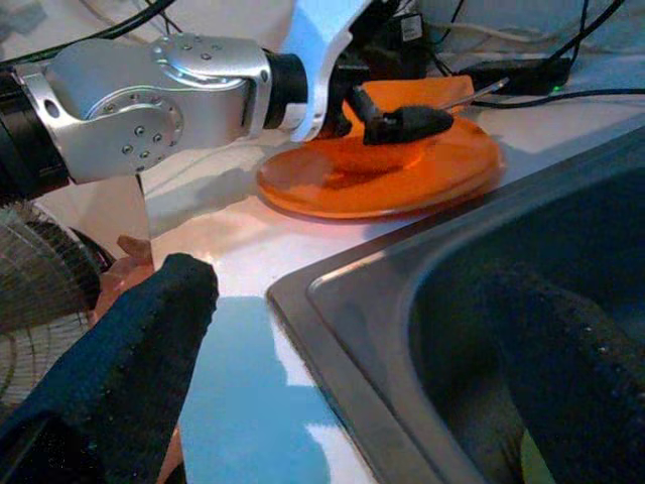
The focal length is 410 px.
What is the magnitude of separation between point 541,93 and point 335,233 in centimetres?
36.6

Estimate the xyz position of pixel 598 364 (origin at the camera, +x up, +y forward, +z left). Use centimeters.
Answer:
(-2.0, 6.4, -4.4)

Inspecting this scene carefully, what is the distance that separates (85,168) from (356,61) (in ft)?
0.581

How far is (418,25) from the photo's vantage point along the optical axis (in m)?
0.665

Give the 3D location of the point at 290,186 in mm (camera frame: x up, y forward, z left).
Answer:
(48, 379, 28)

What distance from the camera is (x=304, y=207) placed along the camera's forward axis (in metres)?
0.336

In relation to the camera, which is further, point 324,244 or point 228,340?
point 324,244

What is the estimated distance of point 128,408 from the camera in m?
0.063

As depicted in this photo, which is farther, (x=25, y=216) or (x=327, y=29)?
(x=25, y=216)

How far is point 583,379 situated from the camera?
67mm

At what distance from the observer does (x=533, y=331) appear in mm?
80

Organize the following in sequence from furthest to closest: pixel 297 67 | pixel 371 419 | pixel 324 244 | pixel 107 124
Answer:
pixel 324 244 → pixel 297 67 → pixel 107 124 → pixel 371 419

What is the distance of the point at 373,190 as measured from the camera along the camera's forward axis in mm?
342

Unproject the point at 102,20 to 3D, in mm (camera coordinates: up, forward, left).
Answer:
(359, 668, 363)

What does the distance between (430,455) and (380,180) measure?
0.241 m

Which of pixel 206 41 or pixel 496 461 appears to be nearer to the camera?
pixel 206 41

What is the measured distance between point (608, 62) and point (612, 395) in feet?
1.759

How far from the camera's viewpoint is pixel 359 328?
221 millimetres

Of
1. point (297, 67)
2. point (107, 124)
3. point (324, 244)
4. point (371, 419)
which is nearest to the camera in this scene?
point (371, 419)

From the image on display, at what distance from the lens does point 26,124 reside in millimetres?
199

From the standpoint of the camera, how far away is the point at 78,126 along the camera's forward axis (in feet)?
0.670

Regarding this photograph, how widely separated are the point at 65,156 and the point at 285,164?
230 millimetres

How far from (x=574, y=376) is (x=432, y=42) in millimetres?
729
